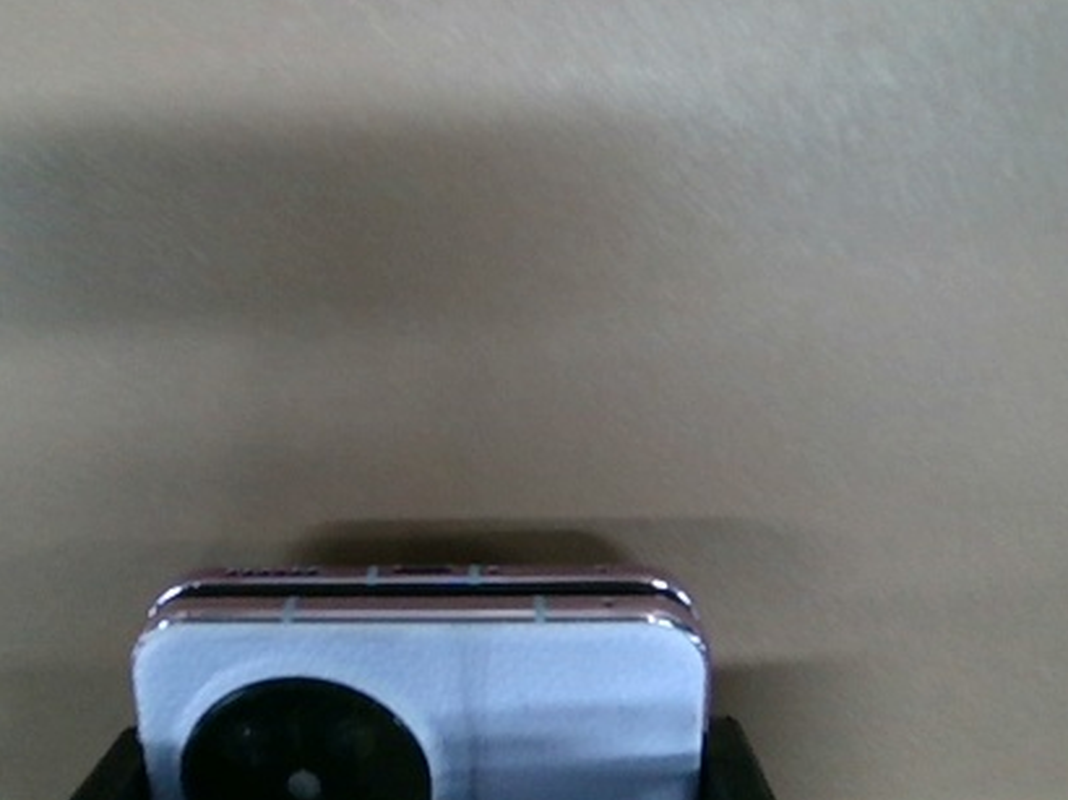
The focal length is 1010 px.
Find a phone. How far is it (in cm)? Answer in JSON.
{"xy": [418, 757], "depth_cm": 12.7}
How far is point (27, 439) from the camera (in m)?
0.15
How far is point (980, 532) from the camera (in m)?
0.15
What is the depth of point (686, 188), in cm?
14.5
